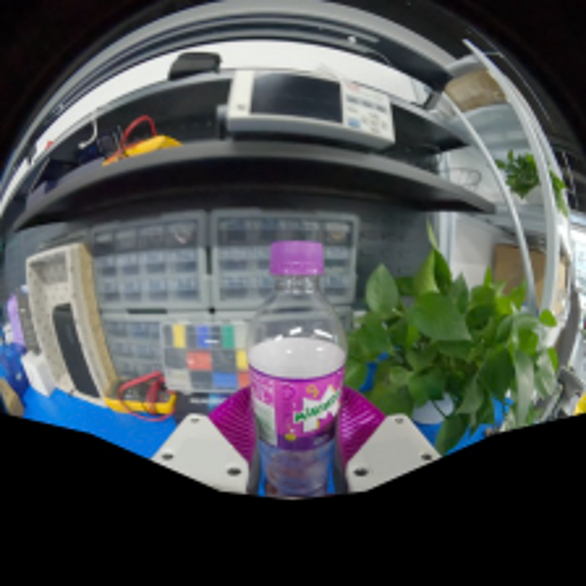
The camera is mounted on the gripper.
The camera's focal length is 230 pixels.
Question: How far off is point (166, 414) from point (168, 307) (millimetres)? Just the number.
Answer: 214

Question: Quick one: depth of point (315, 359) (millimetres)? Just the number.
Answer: 98

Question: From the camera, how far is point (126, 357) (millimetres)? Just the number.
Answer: 398

